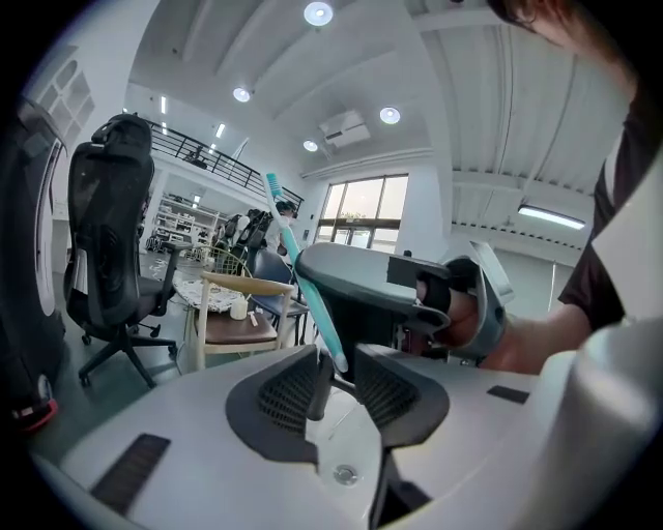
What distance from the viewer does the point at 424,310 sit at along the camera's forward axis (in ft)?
0.285

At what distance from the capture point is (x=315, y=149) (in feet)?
15.796

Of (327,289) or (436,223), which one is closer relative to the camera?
(327,289)

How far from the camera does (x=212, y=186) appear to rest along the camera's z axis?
154.22 inches

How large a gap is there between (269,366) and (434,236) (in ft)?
14.064

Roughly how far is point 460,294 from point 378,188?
5731 mm

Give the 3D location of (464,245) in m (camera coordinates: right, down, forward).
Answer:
(0.108, -0.018, 0.108)

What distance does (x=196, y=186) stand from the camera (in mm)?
3771

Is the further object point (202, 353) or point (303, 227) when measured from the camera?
point (303, 227)

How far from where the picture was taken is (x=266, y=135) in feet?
14.674

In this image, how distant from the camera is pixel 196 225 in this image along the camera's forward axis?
4.049 m

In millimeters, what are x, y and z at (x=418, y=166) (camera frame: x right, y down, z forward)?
(2500, -3051, 3895)

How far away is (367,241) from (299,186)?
154.60 inches

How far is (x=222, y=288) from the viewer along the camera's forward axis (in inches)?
37.96

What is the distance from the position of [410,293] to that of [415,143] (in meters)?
5.650

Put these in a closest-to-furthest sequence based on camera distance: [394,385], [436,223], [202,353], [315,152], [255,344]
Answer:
[394,385], [202,353], [255,344], [436,223], [315,152]

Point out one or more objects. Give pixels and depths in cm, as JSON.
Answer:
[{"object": "toothbrush", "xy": [320, 314], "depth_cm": 10.0}]

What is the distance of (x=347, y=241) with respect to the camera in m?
5.357
